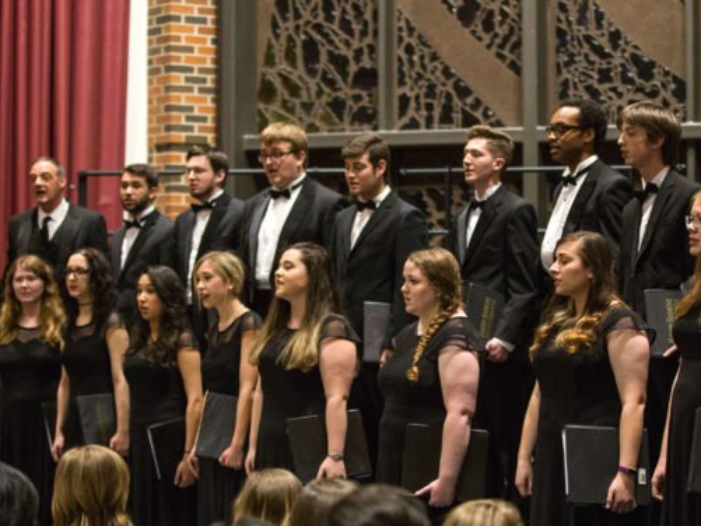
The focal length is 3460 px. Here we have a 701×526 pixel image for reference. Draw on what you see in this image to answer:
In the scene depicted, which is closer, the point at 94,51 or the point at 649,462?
the point at 649,462

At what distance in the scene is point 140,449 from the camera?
600 inches

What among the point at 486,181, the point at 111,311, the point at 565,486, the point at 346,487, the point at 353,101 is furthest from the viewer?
the point at 353,101

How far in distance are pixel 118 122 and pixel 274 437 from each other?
6.60 metres

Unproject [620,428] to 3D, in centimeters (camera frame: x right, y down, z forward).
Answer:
(88, 54, 1124)

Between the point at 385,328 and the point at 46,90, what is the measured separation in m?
6.97

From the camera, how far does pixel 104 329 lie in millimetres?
15895

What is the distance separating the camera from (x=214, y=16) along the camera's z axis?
19.9m

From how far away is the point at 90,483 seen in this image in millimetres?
9617

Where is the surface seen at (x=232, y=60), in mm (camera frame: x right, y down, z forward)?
(-671, -1154, 19758)

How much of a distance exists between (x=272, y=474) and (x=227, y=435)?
5.64 meters

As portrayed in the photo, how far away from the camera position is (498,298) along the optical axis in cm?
1317

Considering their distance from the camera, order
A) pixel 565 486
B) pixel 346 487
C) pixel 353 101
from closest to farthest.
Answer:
pixel 346 487, pixel 565 486, pixel 353 101

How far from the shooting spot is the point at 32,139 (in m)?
20.4

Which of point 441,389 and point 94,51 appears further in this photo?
point 94,51

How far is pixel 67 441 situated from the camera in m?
15.9

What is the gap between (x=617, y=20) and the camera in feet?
59.7

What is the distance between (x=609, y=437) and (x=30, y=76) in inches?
382

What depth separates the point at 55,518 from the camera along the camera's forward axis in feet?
32.2

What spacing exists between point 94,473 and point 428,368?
292 cm

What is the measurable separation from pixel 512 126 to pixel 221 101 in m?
1.97

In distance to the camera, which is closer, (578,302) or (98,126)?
(578,302)

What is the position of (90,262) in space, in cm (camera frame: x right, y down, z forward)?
(-120, 0, 1600)
